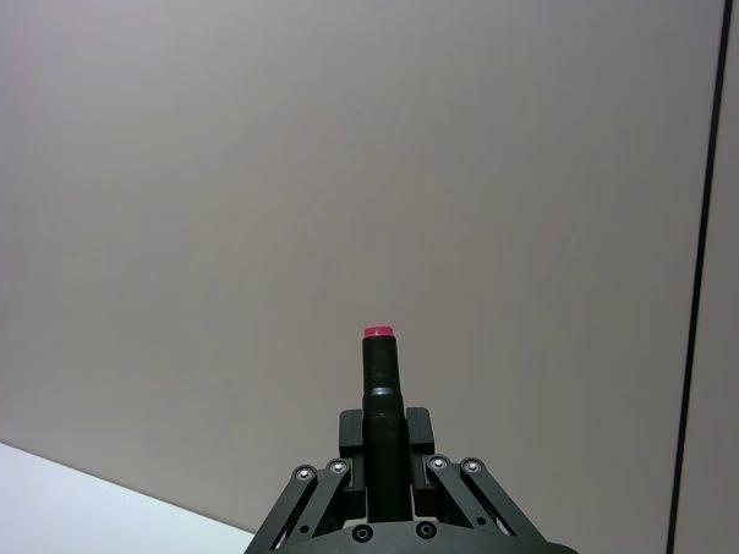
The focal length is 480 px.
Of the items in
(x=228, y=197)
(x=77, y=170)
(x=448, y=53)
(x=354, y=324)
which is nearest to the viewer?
(x=448, y=53)

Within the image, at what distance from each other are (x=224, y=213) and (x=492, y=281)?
0.851 ft

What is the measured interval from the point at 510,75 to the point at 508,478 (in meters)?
0.298

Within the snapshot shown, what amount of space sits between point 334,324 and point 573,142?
0.235m

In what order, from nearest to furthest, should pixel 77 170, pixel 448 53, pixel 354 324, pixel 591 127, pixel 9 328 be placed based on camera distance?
pixel 591 127 → pixel 448 53 → pixel 354 324 → pixel 77 170 → pixel 9 328

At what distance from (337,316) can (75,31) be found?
1.370 ft

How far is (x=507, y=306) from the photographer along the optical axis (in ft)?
1.161

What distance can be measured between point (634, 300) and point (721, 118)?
121 millimetres

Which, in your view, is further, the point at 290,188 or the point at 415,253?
the point at 290,188

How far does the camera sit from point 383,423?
0.150m

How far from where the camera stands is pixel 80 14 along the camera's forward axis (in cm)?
50.2

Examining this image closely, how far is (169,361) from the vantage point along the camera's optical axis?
511 millimetres

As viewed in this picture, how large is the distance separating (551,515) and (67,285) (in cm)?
56.1

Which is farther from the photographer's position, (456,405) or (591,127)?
(456,405)

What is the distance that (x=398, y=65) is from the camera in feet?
1.226

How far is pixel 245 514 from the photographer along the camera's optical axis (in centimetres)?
48.3

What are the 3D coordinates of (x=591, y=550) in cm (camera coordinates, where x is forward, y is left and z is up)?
(34.1, -16.0, -19.8)

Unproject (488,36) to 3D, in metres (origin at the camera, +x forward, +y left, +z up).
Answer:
(0.342, -0.085, 0.172)

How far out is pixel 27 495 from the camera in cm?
51.0

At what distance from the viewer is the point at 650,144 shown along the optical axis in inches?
12.01

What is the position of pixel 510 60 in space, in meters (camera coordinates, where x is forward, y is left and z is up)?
(0.338, -0.099, 0.152)

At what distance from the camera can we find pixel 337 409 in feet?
1.399

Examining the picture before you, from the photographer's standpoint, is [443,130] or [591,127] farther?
[443,130]
